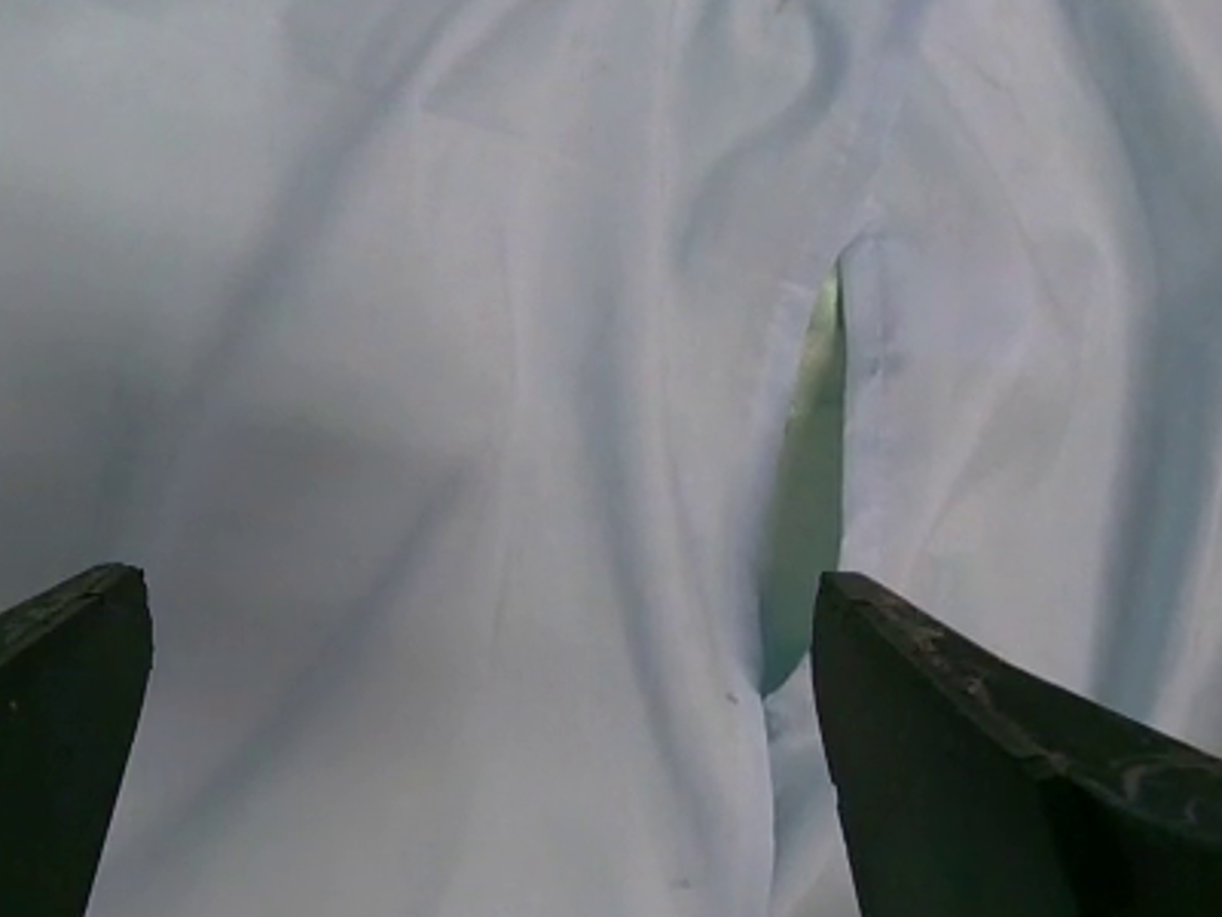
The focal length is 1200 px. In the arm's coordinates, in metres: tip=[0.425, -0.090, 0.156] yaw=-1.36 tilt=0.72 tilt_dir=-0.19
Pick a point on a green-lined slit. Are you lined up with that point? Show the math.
Green-lined slit: at (801, 450)
Spot straight below the gripper: (311, 407)
Offset right in the picture ≈ 0.127 m
Offset up in the picture ≈ -0.019 m
Picture right, in the arm's axes = (cos(yaw), sin(yaw)) = (cos(-1.36), sin(-1.36)) = (0.209, -0.978)
Picture up, in the arm's axes = (-sin(yaw), cos(yaw)) = (0.978, 0.209)
Move = offset right · picture right + offset up · picture up = 0.127 · (0.209, -0.978) + (-0.019) · (0.978, 0.209) = (0.008, -0.128) m
Goal = tip + move = (0.425, -0.090) + (0.008, -0.128) = (0.433, -0.218) m
Distance to move = √(0.008² + (-0.128)²) = 0.128 m
Lined up (within 0.02 m)? 0.128 ≥ 0.02, so no
